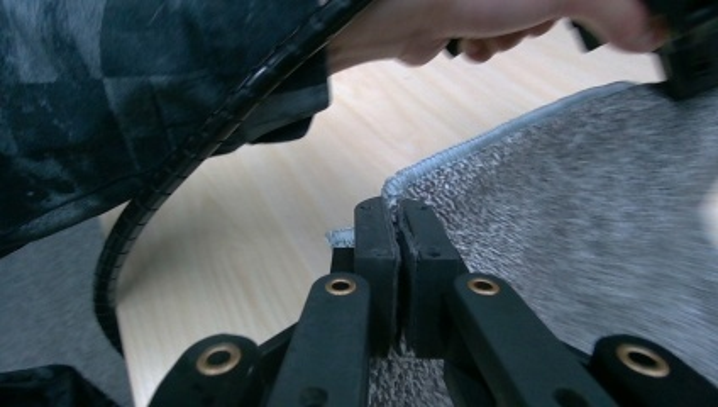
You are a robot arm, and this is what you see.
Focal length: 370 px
From the lens, the spot at pixel x=717, y=236 is about 249 mm away.
From the lens, the spot at pixel x=217, y=250 is about 244 mm away.
From the lens, the spot at pixel x=68, y=61 is about 132 mm away.
